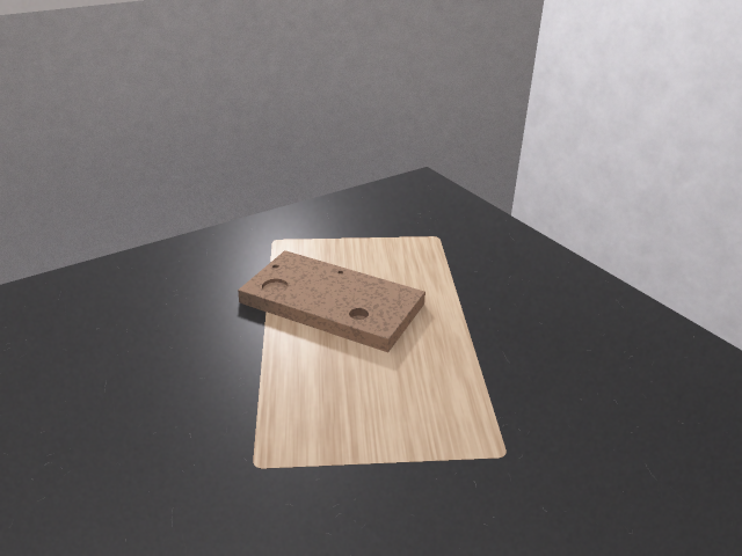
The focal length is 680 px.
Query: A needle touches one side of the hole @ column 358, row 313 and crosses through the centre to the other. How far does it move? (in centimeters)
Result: 2.1
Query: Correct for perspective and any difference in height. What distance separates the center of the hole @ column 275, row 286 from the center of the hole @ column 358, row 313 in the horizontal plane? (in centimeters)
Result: 10.7
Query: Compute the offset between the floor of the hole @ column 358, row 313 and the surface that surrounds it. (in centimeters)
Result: 1.0
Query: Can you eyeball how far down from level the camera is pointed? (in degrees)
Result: 34
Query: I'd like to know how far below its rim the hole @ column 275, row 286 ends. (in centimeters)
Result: 0.5
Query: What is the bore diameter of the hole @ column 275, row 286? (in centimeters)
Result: 2.9
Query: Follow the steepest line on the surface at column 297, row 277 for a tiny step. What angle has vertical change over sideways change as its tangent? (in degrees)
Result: 0
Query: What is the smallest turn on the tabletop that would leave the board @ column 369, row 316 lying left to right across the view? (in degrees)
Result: 27
